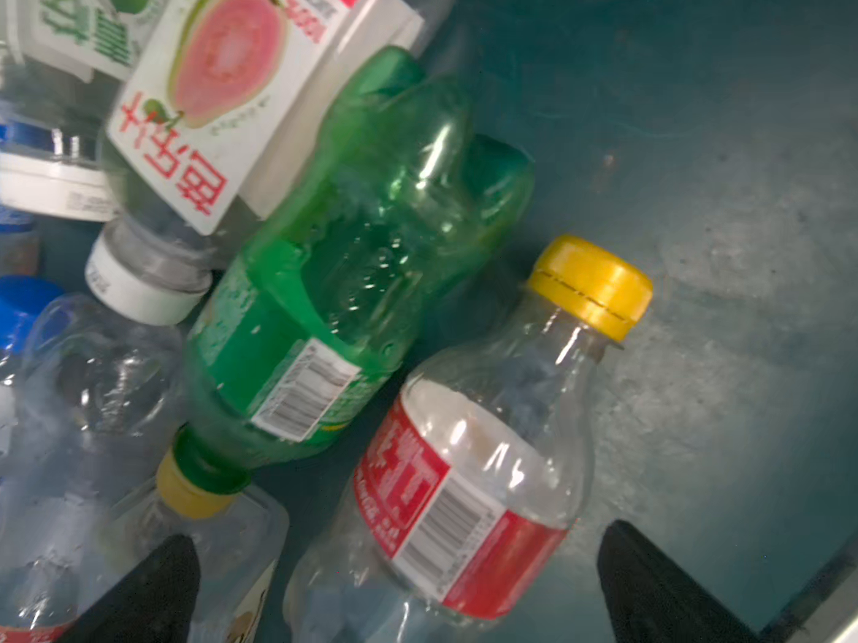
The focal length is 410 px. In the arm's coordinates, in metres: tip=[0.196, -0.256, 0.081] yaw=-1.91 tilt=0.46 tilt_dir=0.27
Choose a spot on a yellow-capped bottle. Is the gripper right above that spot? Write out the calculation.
Yellow-capped bottle: pixel (472, 467)
Going straight down, the gripper lands at: (404, 504)
Error right in the image ≈ 0.018 m
Error up in the image ≈ 0.010 m
Image right, in the arm's axes = (cos(yaw), sin(yaw)) = (cos(-1.91), sin(-1.91)) = (-0.333, -0.943)
Image up, in the arm's axes = (-sin(yaw), cos(yaw)) = (0.943, -0.333)
Move = error right × image right + error up × image up = 0.018 × (-0.333, -0.943) + 0.010 × (0.943, -0.333) = (0.003, -0.020) m
Goal = tip + move = (0.196, -0.256) + (0.003, -0.020) = (0.199, -0.276) m
Length of the move = √(0.003² + (-0.020)²) = 0.02022 m
Lined up (within 0.02 m)? 0.02022 ≥ 0.02, so no
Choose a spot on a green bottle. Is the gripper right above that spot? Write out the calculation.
Green bottle: pixel (338, 263)
Going straight down, the gripper lands at: (404, 504)
Error right in the image ≈ -0.017 m
Error up in the image ≈ 0.059 m
Image right, in the arm's axes = (cos(yaw), sin(yaw)) = (cos(-1.91), sin(-1.91)) = (-0.333, -0.943)
Image up, in the arm's axes = (-sin(yaw), cos(yaw)) = (0.943, -0.333)
Move = error right × image right + error up × image up = -0.017 × (-0.333, -0.943) + 0.059 × (0.943, -0.333) = (0.061, -0.004) m
Goal = tip + move = (0.196, -0.256) + (0.061, -0.004) = (0.257, -0.260) m
Length of the move = √(0.061² + (-0.004)²) = 0.061 m
Lined up (within 0.02 m)? 0.061 ≥ 0.02, so no
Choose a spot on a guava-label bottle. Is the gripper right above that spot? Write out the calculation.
Guava-label bottle: pixel (256, 67)
Going straight down, the gripper lands at: (404, 504)
Error right in the image ≈ -0.046 m
Error up in the image ≈ 0.112 m
Image right, in the arm's axes = (cos(yaw), sin(yaw)) = (cos(-1.91), sin(-1.91)) = (-0.333, -0.943)
Image up, in the arm's axes = (-sin(yaw), cos(yaw)) = (0.943, -0.333)
Move = error right × image right + error up × image up = -0.046 × (-0.333, -0.943) + 0.112 × (0.943, -0.333) = (0.121, 0.006) m
Goal = tip + move = (0.196, -0.256) + (0.121, 0.006) = (0.317, -0.250) m
Length of the move = √(0.121² + 0.006²) = 0.121 m
Lined up (within 0.02 m)? 0.121 ≥ 0.02, so no
